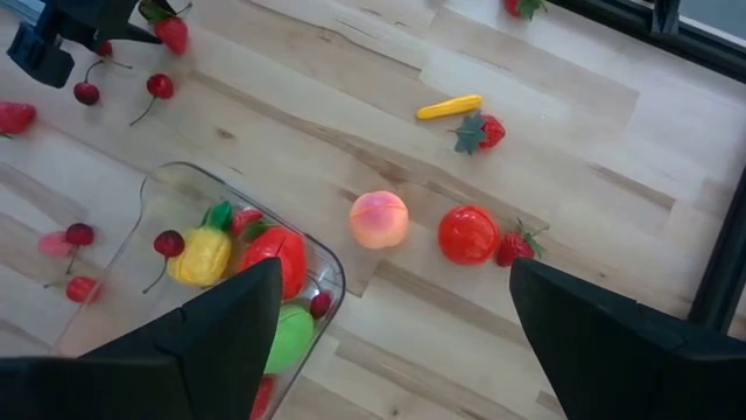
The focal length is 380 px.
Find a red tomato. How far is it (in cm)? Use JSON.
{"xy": [467, 229], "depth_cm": 33.1}
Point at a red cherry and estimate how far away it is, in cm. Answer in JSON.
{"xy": [82, 286], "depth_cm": 35.6}
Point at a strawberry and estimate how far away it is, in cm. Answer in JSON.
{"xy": [519, 245], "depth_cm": 33.7}
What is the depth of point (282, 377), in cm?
35.4
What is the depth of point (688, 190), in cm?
36.6
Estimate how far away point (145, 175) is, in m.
0.39
